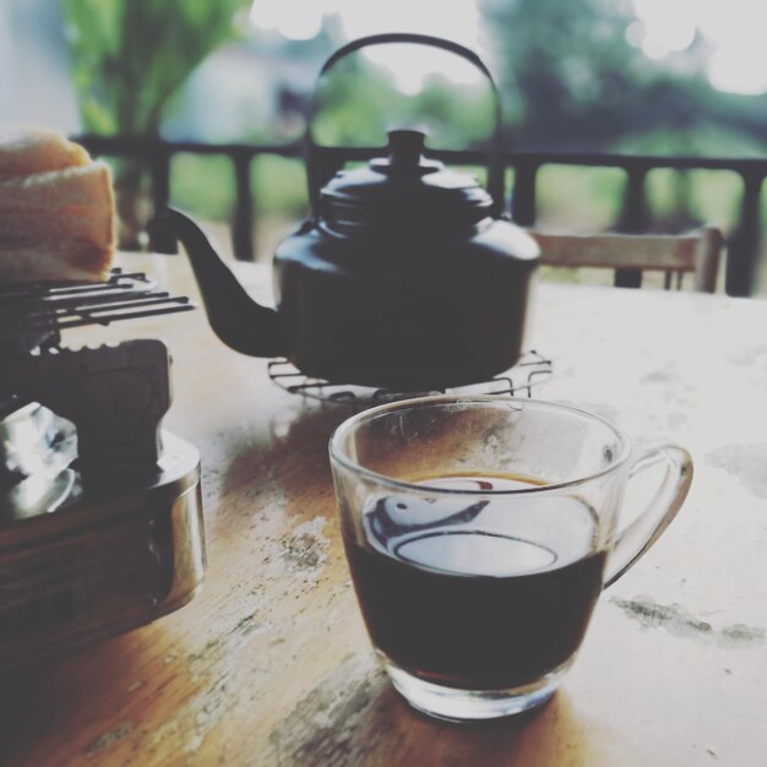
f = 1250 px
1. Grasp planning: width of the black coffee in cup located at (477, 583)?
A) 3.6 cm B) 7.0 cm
B
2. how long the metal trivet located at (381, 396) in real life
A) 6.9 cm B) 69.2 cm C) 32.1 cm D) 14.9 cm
D
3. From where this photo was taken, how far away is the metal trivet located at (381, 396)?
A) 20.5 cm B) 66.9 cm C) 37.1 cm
B
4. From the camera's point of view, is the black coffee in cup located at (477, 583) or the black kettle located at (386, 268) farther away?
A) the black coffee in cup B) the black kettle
B
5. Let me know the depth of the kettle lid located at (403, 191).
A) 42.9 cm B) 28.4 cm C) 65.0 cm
C
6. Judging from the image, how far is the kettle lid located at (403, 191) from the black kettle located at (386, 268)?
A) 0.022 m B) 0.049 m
B
